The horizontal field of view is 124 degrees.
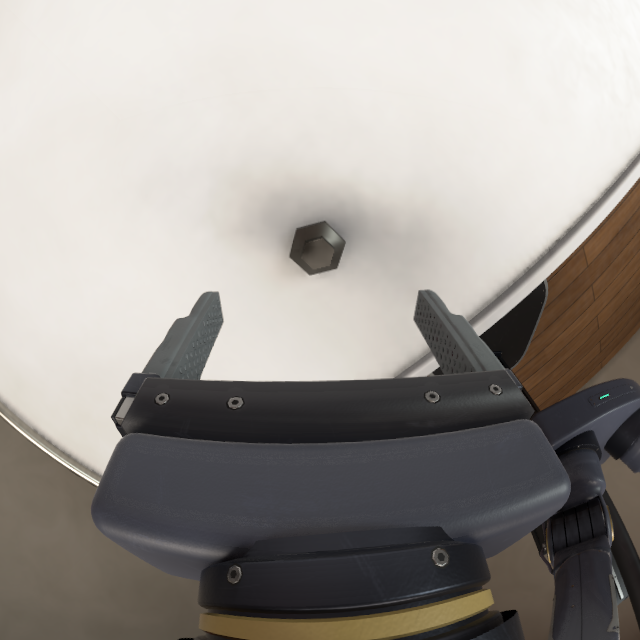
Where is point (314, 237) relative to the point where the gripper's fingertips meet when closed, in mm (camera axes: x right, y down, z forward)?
(-4, -59, 70)

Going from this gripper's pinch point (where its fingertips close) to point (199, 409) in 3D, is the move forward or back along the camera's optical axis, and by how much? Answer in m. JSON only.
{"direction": "back", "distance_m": 0.097}

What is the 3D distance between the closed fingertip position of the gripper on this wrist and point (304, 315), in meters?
0.123

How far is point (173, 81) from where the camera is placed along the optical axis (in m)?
0.165

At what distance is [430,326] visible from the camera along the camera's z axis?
0.145 metres

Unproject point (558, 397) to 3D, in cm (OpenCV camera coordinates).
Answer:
(171.5, 55.7, 159.5)

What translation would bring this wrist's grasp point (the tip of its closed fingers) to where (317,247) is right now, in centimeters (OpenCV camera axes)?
(-0.2, -5.0, 6.9)

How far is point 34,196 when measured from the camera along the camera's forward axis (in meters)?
0.192

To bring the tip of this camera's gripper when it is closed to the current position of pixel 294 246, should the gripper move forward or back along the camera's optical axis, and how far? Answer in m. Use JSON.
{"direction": "forward", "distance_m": 0.078}

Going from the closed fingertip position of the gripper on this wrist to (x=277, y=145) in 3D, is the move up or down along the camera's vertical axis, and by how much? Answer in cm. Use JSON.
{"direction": "up", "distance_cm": 12.9}

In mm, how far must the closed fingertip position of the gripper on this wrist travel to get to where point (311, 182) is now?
118

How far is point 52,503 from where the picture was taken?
1066 mm

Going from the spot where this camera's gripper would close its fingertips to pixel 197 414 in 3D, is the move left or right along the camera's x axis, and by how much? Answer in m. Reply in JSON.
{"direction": "left", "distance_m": 0.030}

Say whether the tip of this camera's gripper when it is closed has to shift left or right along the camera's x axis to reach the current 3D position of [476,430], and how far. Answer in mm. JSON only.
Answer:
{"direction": "right", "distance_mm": 38}

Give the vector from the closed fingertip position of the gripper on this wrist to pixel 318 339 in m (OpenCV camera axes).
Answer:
(-0.001, 0.028, 0.137)

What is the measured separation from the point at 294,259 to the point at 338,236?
0.138ft

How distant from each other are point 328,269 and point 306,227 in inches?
1.64

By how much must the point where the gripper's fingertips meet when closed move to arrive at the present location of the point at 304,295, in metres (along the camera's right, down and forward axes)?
(-0.014, -0.015, 0.111)

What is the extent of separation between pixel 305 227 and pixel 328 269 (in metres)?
0.042

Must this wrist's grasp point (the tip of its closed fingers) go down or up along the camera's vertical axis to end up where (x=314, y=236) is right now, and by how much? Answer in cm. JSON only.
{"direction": "up", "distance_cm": 5.9}
